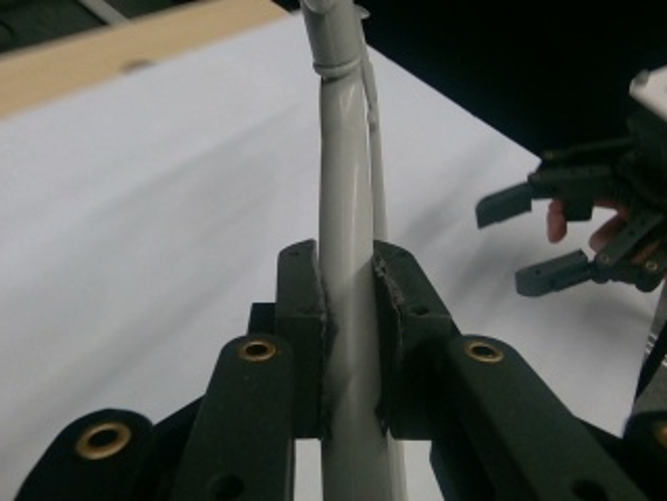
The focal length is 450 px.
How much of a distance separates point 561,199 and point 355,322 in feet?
0.91

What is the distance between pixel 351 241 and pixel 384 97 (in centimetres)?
45.2

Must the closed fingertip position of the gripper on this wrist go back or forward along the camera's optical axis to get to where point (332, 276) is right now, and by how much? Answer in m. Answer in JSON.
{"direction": "back", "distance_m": 0.019}

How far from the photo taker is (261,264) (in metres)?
0.33

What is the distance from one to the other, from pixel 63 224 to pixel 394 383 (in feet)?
0.98

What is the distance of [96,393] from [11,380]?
0.149 ft

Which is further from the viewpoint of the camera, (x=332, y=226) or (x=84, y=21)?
(x=84, y=21)

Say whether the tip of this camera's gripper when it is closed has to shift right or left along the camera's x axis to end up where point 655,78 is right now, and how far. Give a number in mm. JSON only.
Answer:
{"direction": "right", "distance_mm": 174}

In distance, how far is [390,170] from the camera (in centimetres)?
43.9

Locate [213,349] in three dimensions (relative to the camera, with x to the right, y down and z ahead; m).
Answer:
(-0.076, 0.062, 0.280)

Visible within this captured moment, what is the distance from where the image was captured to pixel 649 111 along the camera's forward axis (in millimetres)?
261

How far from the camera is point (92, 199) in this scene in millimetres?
318

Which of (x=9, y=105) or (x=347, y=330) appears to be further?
(x=9, y=105)

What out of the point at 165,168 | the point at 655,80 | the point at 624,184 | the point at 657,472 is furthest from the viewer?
the point at 165,168

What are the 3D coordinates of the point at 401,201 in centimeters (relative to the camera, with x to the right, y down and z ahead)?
(6.1, -4.5, 41.8)

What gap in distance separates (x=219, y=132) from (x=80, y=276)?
18.2 centimetres

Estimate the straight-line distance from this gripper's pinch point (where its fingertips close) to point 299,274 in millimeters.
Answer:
23

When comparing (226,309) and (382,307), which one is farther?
(226,309)

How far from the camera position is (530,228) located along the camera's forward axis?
1.469 feet

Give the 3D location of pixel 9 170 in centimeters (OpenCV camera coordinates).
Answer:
(-23.6, -5.8, 31.1)

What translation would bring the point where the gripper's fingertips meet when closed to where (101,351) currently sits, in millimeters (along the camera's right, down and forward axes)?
(-139, 52, 144)

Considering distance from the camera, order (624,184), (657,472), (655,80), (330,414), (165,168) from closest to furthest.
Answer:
(657,472)
(330,414)
(655,80)
(624,184)
(165,168)

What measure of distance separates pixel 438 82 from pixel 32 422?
0.79 meters

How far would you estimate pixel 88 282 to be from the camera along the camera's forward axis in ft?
0.92

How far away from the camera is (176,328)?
0.28m

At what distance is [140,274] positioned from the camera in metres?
0.29

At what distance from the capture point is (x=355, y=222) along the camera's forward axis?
9.9 centimetres
